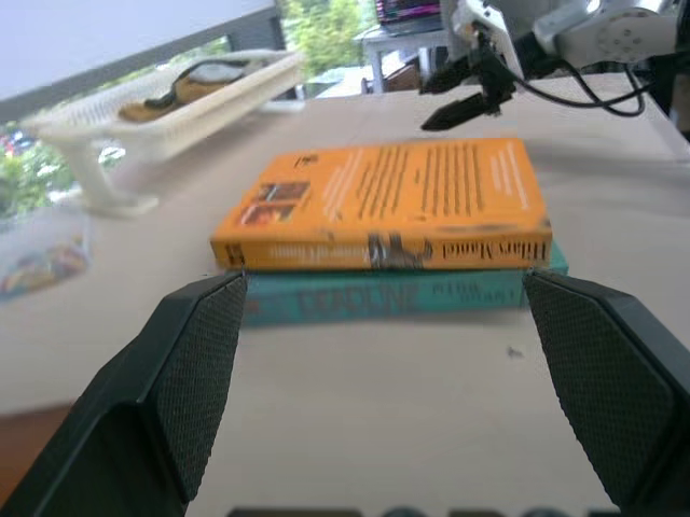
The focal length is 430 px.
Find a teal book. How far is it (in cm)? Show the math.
Pixel: (281, 298)
Edge pixels: (383, 271), (385, 315)
Apparent size = √((385 - 383)² + (315 - 271)²) = 44 px
Physical size ≈ 3.1 cm
Depth = focal length · physical size / apparent size = 430 · 3.1 / 44 = 30.3 cm
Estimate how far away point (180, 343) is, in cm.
6.7
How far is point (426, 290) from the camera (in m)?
0.286
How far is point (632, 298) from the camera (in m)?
0.075
